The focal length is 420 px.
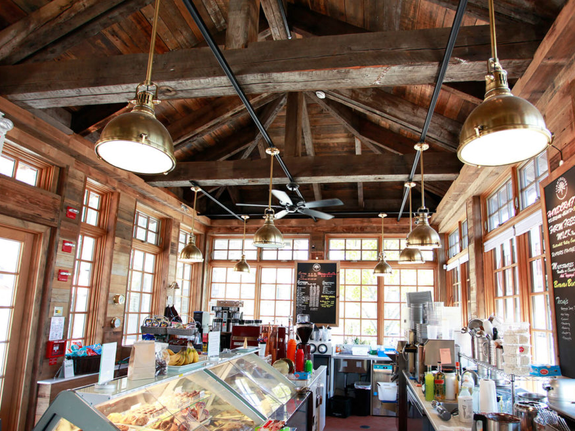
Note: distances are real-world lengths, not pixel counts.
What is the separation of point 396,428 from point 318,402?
1.97 metres

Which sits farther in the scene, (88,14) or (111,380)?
(88,14)

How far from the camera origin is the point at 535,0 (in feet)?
9.79

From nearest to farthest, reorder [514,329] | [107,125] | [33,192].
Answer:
[107,125], [514,329], [33,192]

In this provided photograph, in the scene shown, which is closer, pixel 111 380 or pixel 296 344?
pixel 111 380

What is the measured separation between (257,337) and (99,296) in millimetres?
2687

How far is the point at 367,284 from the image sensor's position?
30.2 feet

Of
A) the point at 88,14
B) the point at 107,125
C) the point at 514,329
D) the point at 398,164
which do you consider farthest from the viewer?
the point at 398,164

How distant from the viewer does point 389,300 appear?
904cm

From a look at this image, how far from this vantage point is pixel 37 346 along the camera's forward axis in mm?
4908

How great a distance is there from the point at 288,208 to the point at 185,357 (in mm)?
4035

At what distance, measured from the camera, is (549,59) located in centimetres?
293

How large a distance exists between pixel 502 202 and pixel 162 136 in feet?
14.6

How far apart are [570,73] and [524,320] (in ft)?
8.09

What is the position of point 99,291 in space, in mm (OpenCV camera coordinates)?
(-2759, 1114, 6316)

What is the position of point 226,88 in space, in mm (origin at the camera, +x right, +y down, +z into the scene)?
(-555, -1172, 3875)

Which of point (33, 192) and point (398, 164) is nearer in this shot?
point (33, 192)

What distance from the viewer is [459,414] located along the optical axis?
3107mm

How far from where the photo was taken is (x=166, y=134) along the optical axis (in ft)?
7.45

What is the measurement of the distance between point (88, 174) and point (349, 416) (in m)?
5.49

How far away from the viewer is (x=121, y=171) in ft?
20.5

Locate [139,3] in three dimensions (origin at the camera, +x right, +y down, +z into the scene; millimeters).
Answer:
(-1387, -1995, 4013)

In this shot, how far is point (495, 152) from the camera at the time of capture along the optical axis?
2019mm
